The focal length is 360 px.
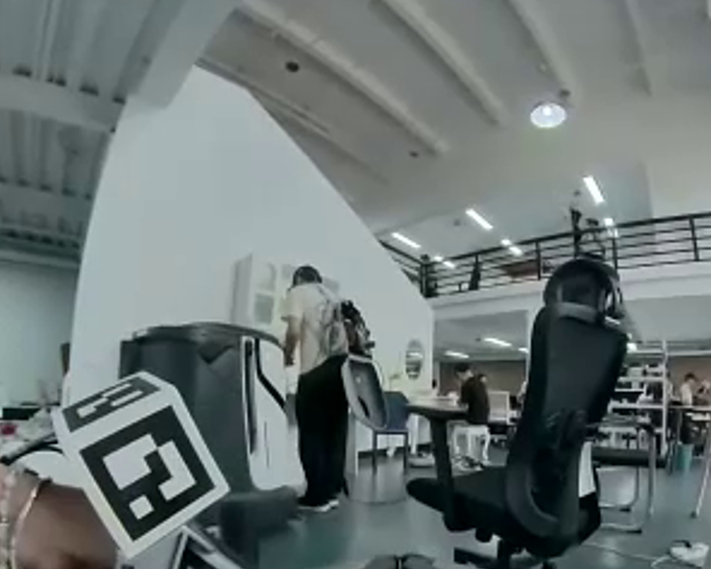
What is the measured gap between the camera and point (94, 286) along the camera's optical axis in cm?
175.4

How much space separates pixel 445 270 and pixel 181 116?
6090 mm

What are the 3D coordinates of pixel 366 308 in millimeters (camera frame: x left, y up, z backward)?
(-120, -272, -4202)

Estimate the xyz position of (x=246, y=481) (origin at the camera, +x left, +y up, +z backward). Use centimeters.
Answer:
(56.1, -92.8, -157.1)

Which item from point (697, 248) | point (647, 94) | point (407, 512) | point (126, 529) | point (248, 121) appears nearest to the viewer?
point (126, 529)

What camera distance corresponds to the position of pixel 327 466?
2230 millimetres

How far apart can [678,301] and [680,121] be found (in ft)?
10.084

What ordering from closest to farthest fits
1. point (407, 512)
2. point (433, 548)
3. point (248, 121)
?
point (433, 548)
point (407, 512)
point (248, 121)

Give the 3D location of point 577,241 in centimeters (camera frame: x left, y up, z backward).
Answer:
(-382.7, 91.4, -575.2)

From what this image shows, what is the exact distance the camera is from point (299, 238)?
3684mm

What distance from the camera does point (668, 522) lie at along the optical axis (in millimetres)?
1390

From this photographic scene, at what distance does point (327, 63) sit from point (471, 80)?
2.335 m

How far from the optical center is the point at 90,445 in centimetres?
14.6

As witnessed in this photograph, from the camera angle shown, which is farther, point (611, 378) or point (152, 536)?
point (611, 378)

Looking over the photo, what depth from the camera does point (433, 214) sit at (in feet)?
25.371

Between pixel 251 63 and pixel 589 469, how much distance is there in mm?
6510

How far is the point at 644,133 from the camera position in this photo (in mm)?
5067

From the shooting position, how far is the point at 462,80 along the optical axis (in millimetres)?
5868

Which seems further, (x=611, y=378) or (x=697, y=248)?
(x=697, y=248)

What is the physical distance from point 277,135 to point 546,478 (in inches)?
148.85

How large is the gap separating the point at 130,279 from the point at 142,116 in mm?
969

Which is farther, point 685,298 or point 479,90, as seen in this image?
point 479,90

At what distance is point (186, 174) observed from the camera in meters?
2.780
